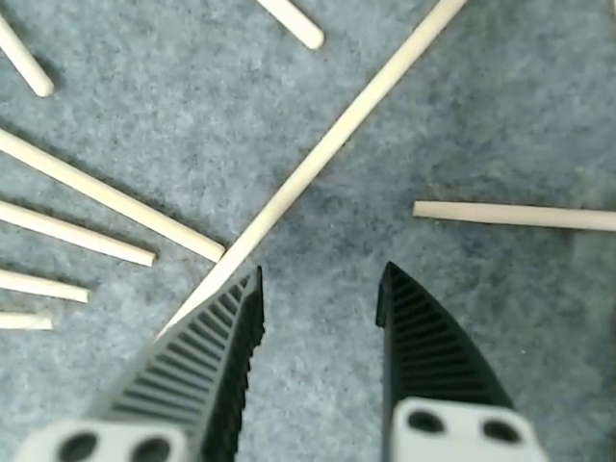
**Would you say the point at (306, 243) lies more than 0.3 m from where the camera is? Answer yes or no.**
No.

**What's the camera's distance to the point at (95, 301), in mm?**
146 mm from the camera.

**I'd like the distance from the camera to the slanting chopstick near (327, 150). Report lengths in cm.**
I'd say 12.9 cm.

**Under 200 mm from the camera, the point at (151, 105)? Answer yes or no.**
Yes.

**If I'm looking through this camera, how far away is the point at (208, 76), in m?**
It's 0.131 m away.

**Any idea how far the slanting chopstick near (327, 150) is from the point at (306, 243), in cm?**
approx 3.0 cm

